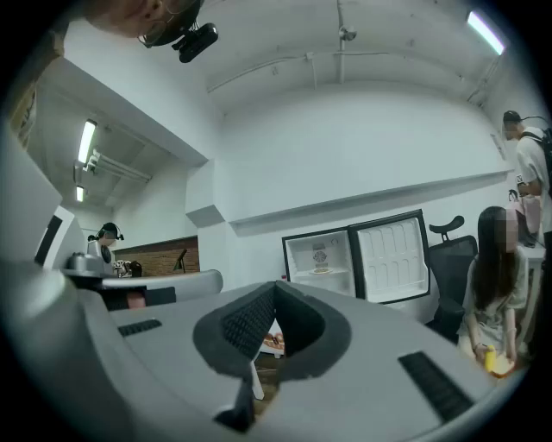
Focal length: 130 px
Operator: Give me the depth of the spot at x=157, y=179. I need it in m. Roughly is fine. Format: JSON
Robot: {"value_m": 1.89}
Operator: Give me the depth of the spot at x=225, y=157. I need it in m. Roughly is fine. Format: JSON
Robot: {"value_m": 1.35}
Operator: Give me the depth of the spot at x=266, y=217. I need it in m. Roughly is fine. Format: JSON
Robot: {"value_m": 1.25}
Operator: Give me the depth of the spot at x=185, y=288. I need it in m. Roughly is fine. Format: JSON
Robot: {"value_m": 0.08}
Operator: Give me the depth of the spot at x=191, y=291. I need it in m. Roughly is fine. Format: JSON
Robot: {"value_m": 0.08}
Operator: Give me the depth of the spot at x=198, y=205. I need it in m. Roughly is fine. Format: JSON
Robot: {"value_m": 1.11}
